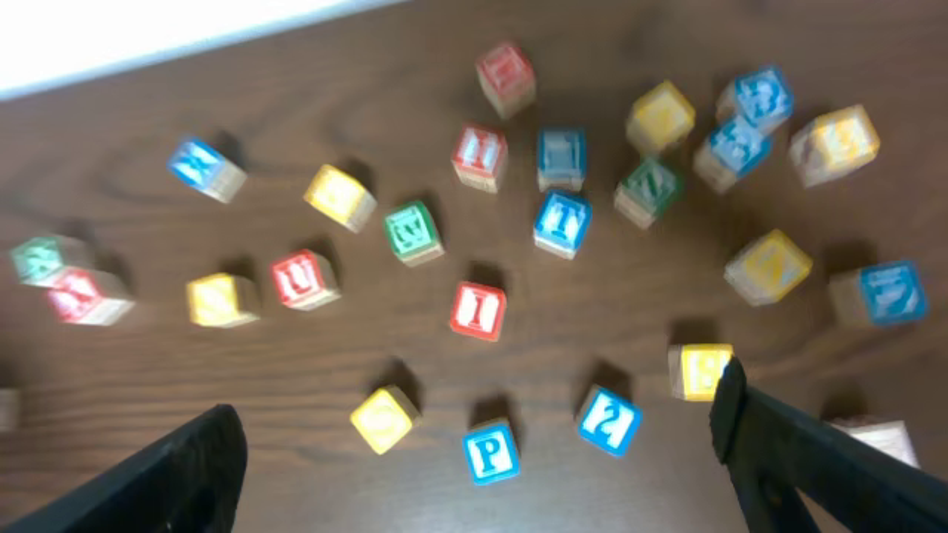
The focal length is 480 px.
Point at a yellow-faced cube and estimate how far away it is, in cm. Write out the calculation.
Location: (382, 416)
Edges: (368, 400), (402, 437)
Size in the image = √((402 − 368)² + (437 − 400)²) = 50 px
Actual size ≈ 3.2 cm
Depth = focal length × actual size / size in the image = 480 × 3.2 / 50 = 30.7 cm
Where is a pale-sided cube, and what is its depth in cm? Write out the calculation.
Location: (834, 145)
Edges: (819, 117), (847, 174)
Size in the image = √((847 − 819)² + (174 − 117)²) = 64 px
Actual size ≈ 4.2 cm
Depth = focal length × actual size / size in the image = 480 × 4.2 / 64 = 31.5 cm
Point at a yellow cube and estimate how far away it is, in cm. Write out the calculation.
Location: (336, 194)
Edges: (329, 215), (353, 178)
Size in the image = √((353 − 329)² + (215 − 178)²) = 44 px
Actual size ≈ 3.1 cm
Depth = focal length × actual size / size in the image = 480 × 3.1 / 44 = 33.8 cm
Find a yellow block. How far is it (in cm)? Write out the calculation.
Location: (705, 357)
Edges: (707, 345), (707, 400)
Size in the image = 400 − 345 = 55 px
Actual size ≈ 3.3 cm
Depth = focal length × actual size / size in the image = 480 × 3.3 / 55 = 28.8 cm
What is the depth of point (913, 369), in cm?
30.3
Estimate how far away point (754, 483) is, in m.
0.09
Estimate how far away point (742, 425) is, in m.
0.09
